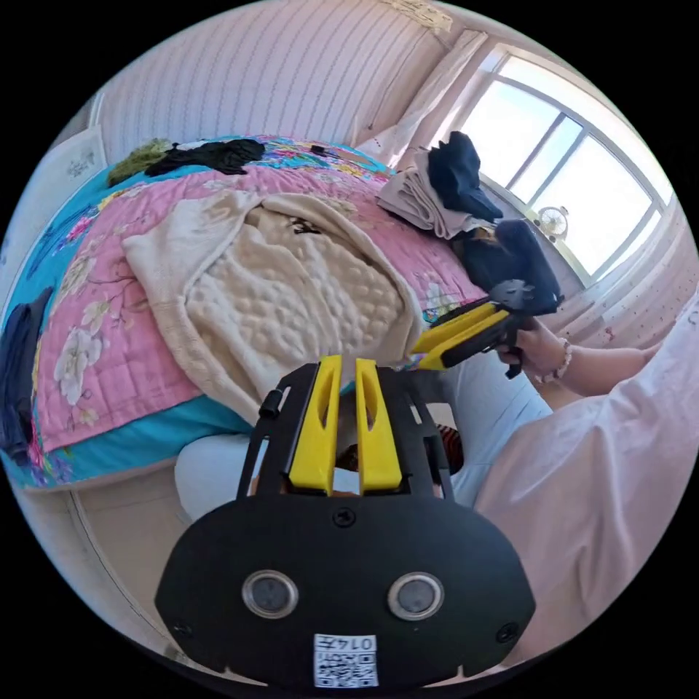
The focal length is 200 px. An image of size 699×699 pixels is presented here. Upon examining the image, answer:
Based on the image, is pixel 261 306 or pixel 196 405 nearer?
pixel 196 405

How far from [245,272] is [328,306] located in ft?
0.55

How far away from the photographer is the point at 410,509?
4.7 cm

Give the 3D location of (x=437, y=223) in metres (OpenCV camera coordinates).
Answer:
(0.305, -0.483, 0.614)

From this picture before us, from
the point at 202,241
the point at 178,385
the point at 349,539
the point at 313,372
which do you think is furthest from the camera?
the point at 202,241

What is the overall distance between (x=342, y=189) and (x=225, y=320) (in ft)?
2.56

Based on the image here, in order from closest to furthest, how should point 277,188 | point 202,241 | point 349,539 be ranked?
point 349,539
point 202,241
point 277,188

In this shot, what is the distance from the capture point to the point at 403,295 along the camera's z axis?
40.3cm

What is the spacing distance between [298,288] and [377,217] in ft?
1.78

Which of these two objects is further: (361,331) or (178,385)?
(361,331)

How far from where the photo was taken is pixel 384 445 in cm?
7.2

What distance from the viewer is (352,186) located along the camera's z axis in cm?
73.8

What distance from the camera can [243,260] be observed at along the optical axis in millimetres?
330

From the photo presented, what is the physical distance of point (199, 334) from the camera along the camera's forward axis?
24.9 cm

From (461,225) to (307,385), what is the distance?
0.79 metres

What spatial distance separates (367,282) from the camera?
1.337ft

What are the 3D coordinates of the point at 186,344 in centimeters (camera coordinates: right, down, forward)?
(-24.2, -1.7, 23.7)

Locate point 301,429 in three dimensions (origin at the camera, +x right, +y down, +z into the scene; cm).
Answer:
(-2.0, 2.9, 7.6)

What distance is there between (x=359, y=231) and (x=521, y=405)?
0.50 metres

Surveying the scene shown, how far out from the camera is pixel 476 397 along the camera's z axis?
39.9cm

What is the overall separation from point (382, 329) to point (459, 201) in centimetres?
53.8

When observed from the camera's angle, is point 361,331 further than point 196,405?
Yes

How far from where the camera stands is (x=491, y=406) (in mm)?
357
